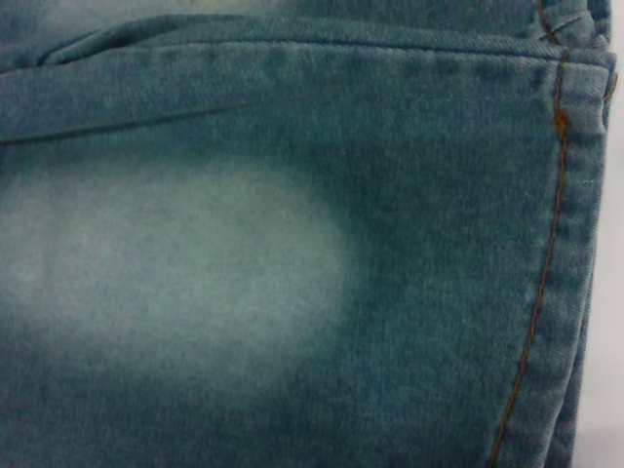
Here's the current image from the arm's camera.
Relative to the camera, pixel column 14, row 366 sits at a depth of 26 centimetres.
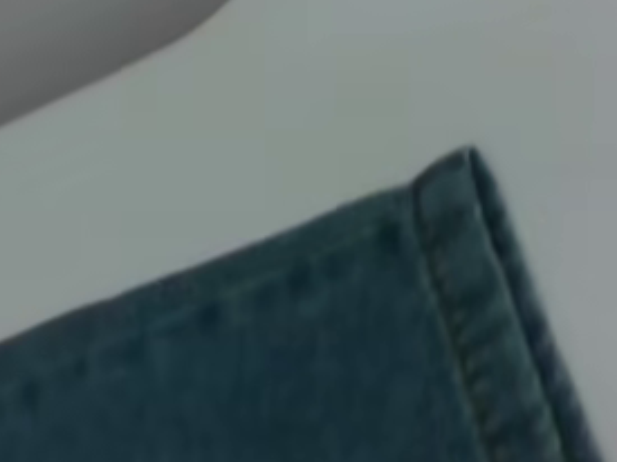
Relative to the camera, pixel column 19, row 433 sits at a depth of 39 centimetres.
